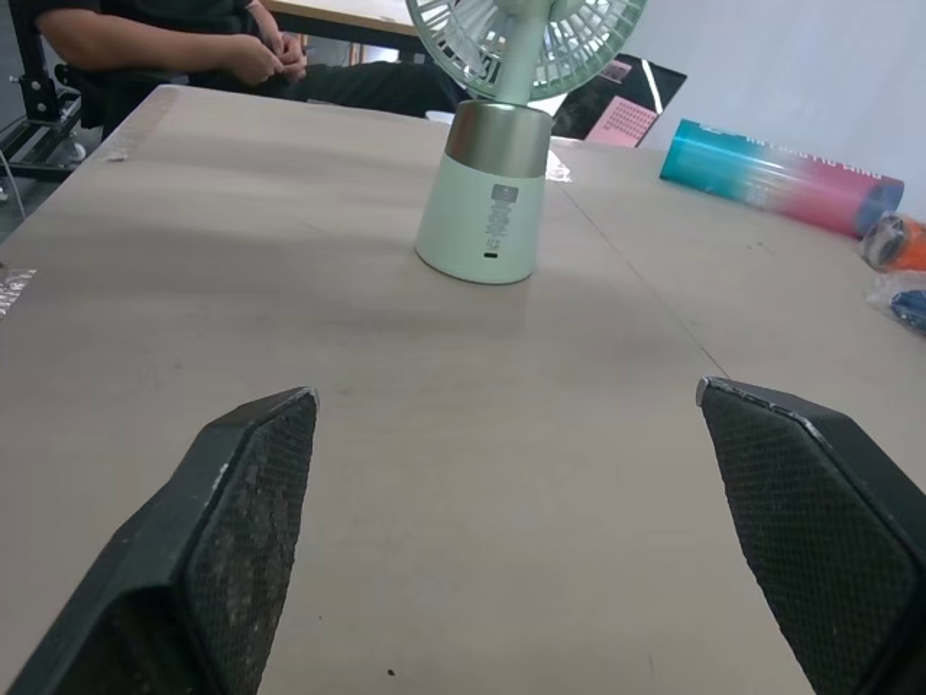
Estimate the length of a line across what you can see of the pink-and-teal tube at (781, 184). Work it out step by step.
Real size ~ 6.2 cm
Edge pixels: (774, 211), (791, 150)
Apparent size = sqrt((791 - 774)**2 + (211 - 150)**2) = 63 px
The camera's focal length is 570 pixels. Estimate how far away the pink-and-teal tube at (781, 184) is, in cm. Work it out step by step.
Depth = focal length * real size / apparent size = 570 * 6.2 / 63 = 56.1 cm
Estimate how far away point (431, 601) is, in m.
0.17
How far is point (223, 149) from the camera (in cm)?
45.5
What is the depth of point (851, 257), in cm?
52.2
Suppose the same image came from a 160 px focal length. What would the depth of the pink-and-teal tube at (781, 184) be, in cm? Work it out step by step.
Depth = focal length * real size / apparent size = 160 * 6.2 / 63 = 15.7 cm
